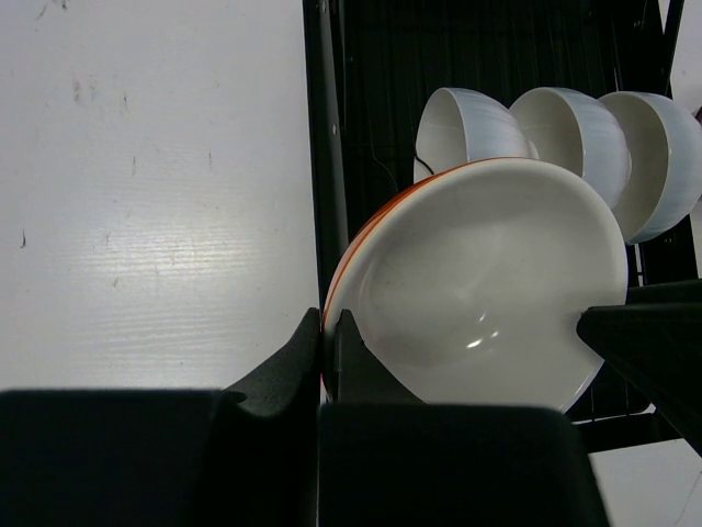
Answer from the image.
1. Let me know the depth of the surface at (468, 93). No need to be exact.
27 centimetres.
2. Is the surface at (661, 99) more in the foreground than the surface at (667, 378)? Reply YES or NO.
NO.
3. What is the true 3D distance from the surface at (501, 38) to the surface at (468, 93)? No need to be exact.
18 centimetres.
